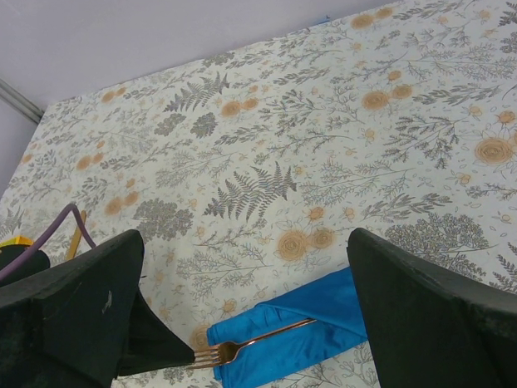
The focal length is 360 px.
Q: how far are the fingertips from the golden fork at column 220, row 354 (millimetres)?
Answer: about 342 millimetres
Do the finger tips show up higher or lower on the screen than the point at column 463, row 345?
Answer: higher
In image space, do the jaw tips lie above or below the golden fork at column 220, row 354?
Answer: above
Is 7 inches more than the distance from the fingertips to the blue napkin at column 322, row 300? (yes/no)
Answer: no
